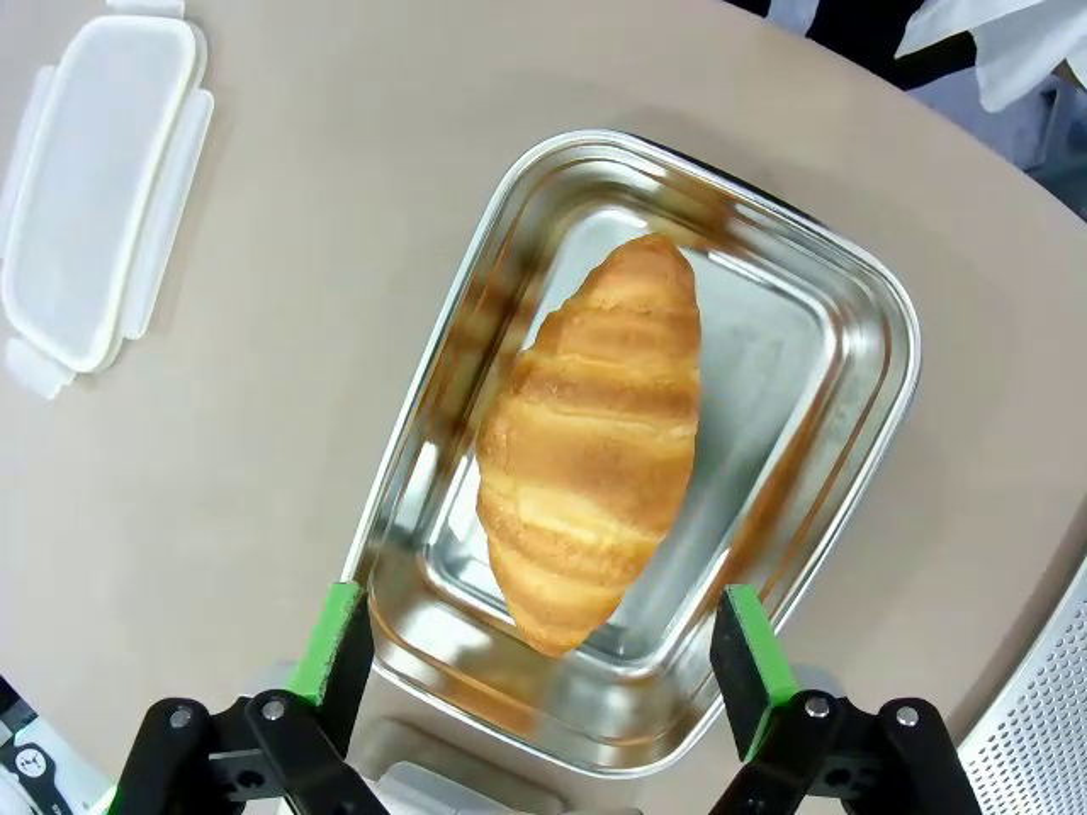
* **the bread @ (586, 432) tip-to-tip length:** 5 inches
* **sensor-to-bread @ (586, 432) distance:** 7 inches
